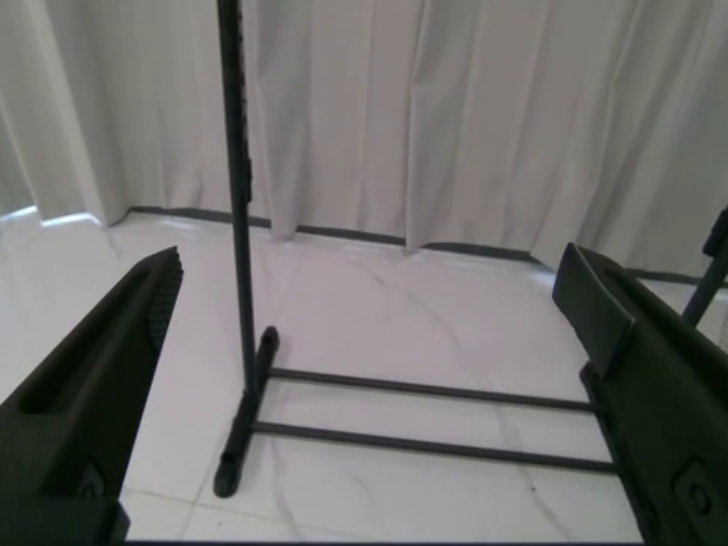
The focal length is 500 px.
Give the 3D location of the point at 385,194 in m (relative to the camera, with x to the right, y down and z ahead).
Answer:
(0.061, -0.230, 1.460)

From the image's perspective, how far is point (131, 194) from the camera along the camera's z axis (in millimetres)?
1532

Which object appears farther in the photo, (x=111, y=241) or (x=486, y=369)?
(x=111, y=241)

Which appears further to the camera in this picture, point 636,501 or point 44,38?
point 44,38

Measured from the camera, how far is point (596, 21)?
1.162 meters

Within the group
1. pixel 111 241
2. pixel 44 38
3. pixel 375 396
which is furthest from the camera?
pixel 111 241

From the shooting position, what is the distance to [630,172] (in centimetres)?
128.1

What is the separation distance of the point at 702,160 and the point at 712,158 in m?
0.020

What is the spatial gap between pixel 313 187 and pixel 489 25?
62.7 centimetres

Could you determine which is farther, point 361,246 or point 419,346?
point 361,246

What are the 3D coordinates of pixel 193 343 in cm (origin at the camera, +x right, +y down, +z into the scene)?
(-39.3, 16.2, 110.3)

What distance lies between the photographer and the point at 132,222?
4.932 ft

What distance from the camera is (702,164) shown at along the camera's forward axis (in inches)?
50.99

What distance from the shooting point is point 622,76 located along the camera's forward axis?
3.957ft

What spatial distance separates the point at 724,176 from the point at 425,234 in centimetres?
76.6

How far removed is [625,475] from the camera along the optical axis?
0.900 m

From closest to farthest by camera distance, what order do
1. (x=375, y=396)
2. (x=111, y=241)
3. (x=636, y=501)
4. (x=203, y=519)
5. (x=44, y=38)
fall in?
(x=203, y=519)
(x=636, y=501)
(x=375, y=396)
(x=44, y=38)
(x=111, y=241)

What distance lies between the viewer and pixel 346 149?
139.8 cm

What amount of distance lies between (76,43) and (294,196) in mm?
692

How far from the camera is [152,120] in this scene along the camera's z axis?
140.9cm

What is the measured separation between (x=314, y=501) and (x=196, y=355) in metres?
0.432

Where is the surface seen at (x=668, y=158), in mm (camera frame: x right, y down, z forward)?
(716, -271, 1208)

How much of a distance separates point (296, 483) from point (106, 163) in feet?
3.605
